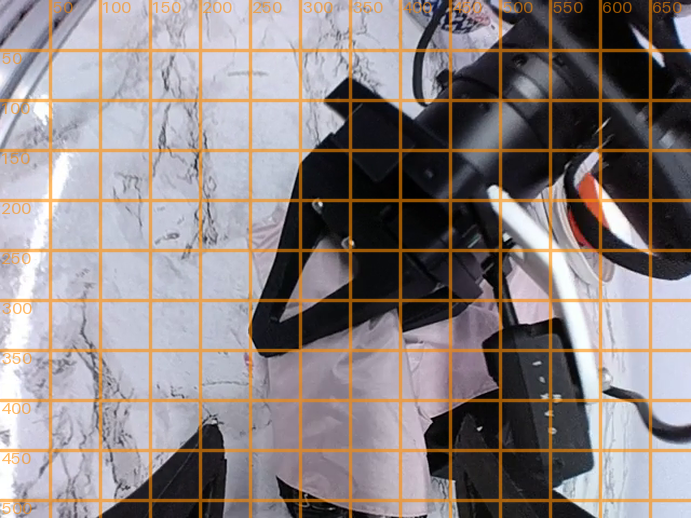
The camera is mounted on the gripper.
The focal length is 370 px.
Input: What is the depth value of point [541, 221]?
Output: 36.5 cm
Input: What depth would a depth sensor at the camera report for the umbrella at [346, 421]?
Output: 12.3 cm
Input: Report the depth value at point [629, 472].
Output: 37.7 cm
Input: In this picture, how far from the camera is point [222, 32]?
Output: 21.7 cm
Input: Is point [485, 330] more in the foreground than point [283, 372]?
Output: no
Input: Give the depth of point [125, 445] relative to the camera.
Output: 12.6 cm
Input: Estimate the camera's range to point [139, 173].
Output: 16.4 cm
